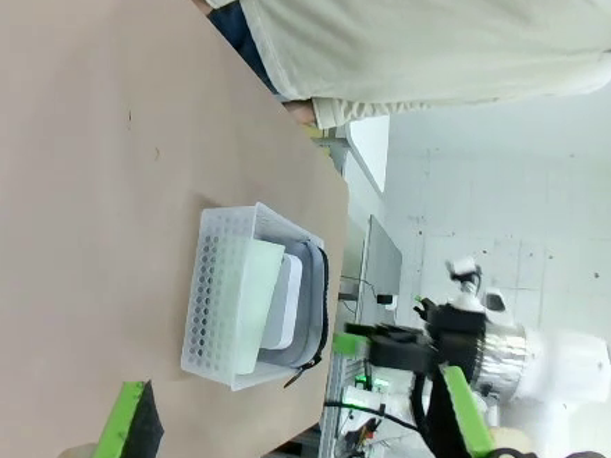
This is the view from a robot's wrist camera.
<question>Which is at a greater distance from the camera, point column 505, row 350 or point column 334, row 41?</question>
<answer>Point column 334, row 41 is further away.</answer>
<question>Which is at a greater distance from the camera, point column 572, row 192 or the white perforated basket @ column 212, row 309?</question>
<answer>Point column 572, row 192 is further away.</answer>
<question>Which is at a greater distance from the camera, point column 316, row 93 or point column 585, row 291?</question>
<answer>Point column 585, row 291 is further away.</answer>
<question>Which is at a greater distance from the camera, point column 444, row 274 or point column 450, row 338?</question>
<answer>Point column 444, row 274 is further away.</answer>
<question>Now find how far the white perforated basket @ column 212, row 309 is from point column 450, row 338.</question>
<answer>0.267 m or so.</answer>
